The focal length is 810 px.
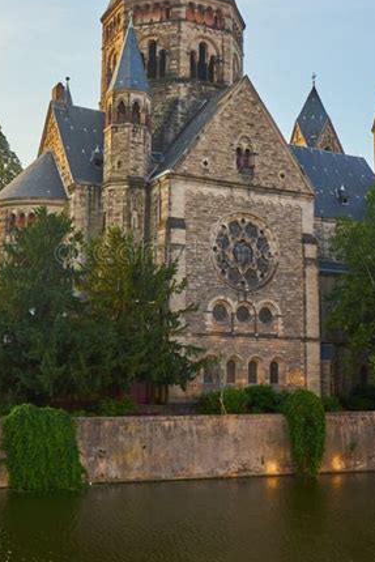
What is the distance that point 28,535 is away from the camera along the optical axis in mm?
21973

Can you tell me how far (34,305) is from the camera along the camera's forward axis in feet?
107

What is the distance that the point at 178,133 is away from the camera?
48.2 metres

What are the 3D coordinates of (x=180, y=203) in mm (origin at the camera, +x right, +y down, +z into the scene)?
(-338, -4016, 41482)

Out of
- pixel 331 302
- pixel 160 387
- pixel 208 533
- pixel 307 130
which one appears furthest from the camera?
pixel 307 130

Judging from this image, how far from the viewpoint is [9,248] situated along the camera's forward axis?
1362 inches

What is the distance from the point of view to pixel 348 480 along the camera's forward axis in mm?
33505

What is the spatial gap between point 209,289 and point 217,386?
4.92m

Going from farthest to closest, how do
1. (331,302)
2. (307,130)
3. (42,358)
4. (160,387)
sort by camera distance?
(307,130), (331,302), (160,387), (42,358)

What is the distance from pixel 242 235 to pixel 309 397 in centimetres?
1155

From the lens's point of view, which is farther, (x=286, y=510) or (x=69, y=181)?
(x=69, y=181)

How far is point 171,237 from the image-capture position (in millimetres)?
40714

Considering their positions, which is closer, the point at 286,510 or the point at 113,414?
the point at 286,510

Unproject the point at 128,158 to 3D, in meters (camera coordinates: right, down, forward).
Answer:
(-3.13, -6.51, 42.68)

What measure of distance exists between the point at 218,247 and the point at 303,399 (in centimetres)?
1090

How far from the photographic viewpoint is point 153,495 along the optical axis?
2859cm

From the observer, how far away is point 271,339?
4305 centimetres

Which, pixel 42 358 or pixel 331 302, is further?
pixel 331 302

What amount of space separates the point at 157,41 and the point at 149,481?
29.4 metres

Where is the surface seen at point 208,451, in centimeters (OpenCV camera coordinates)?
(84, 688, 3305)

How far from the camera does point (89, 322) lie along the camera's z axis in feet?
107

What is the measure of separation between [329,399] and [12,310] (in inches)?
692

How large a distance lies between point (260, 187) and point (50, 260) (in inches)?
584
